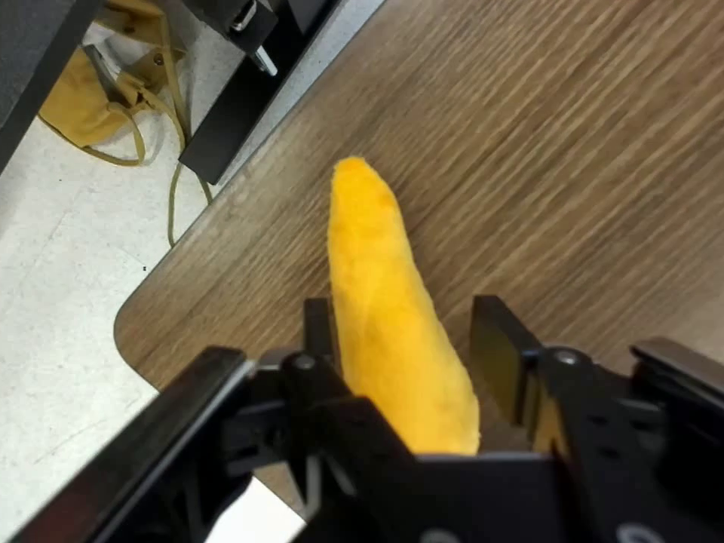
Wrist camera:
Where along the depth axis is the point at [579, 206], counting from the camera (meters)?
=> 0.198m
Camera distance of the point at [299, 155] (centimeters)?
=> 19.2cm
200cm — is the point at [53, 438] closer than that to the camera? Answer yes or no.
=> Yes
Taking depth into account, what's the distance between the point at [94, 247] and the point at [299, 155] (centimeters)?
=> 79.1cm
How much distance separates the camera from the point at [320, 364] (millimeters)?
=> 123mm
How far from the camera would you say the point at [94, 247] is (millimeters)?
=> 867mm
